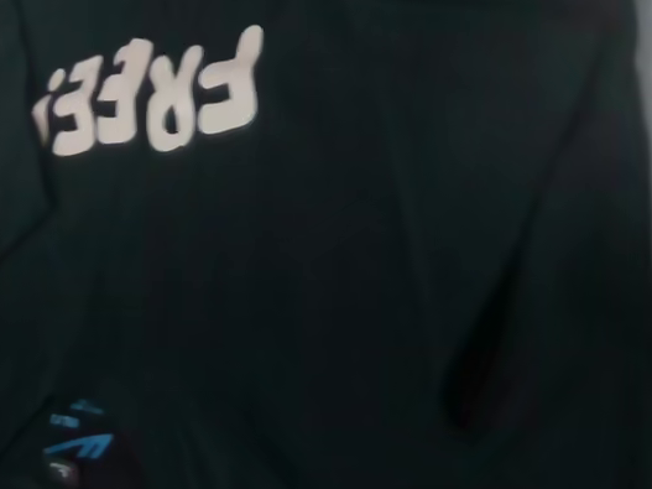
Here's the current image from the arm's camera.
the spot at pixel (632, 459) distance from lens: 19.4 centimeters
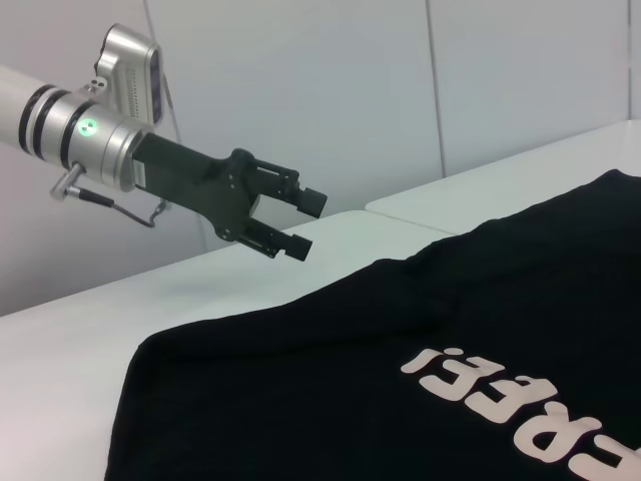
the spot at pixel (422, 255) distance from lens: 60.7 centimeters
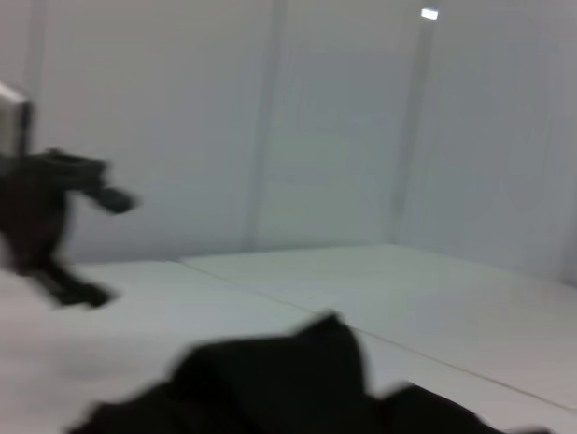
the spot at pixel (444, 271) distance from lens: 102.0 centimeters
